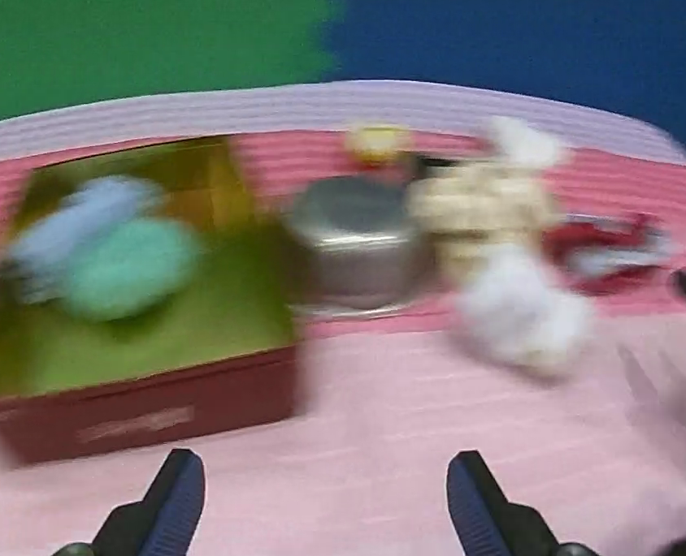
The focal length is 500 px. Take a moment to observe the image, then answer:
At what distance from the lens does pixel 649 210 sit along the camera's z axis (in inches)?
18.08

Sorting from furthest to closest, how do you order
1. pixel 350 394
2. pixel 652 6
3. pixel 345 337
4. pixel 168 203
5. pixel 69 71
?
pixel 652 6 > pixel 69 71 > pixel 168 203 > pixel 345 337 > pixel 350 394

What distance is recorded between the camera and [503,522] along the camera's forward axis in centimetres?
8.2

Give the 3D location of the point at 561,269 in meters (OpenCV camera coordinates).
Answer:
(0.168, -0.009, 0.359)

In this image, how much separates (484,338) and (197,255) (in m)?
0.197

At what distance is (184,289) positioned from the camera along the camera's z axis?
1.009 ft

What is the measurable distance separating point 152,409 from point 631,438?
0.254m

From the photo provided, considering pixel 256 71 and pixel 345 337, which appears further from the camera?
pixel 256 71

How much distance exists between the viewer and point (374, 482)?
21.5cm

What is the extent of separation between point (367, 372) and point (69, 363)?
171 mm

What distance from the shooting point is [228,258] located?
33.5 centimetres

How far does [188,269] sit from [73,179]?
5.68 inches

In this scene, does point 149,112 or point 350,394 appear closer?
point 350,394

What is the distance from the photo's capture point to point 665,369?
0.931ft

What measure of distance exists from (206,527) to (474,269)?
22.4 centimetres

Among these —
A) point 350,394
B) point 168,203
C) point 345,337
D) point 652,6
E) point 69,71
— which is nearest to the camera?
point 350,394

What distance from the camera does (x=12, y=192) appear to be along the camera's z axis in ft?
1.304

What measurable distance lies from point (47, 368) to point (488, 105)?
0.594 metres

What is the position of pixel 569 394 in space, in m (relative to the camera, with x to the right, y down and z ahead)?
(0.132, 0.066, 0.264)

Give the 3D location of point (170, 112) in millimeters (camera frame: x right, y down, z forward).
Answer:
(-198, -197, 536)

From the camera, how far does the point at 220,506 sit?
0.655 ft

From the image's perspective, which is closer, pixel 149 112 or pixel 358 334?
pixel 358 334

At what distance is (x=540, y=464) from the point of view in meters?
0.227
